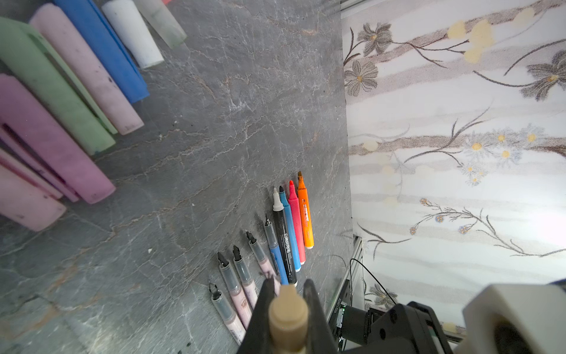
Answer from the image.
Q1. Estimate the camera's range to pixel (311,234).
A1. approximately 321 millimeters

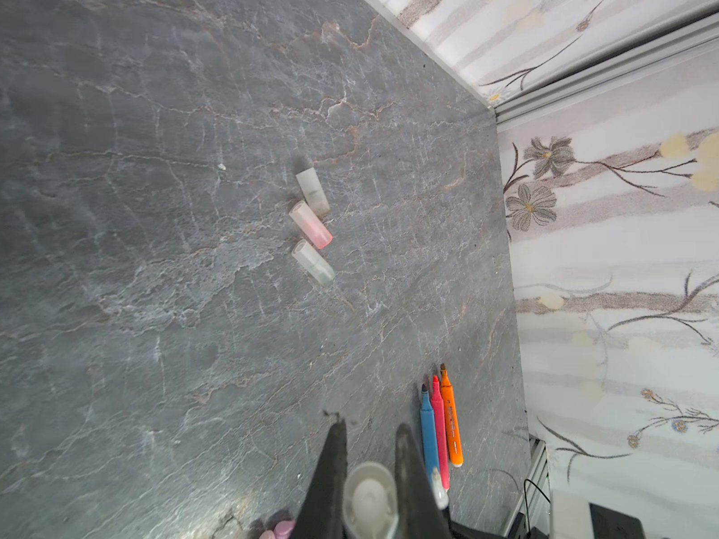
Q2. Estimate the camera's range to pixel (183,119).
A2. approximately 181 millimeters

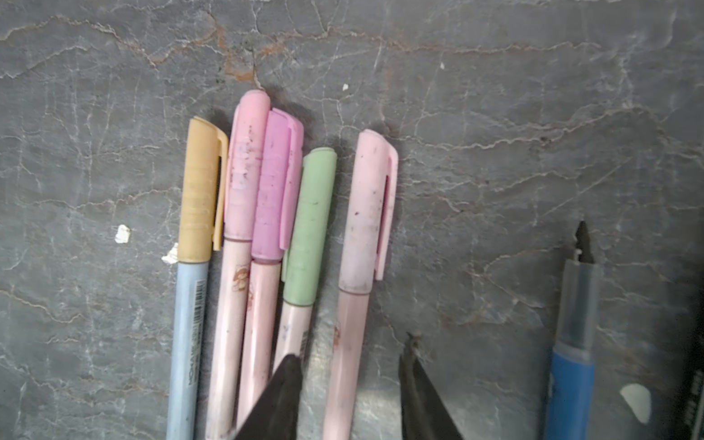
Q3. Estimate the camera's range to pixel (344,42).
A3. approximately 128 millimeters

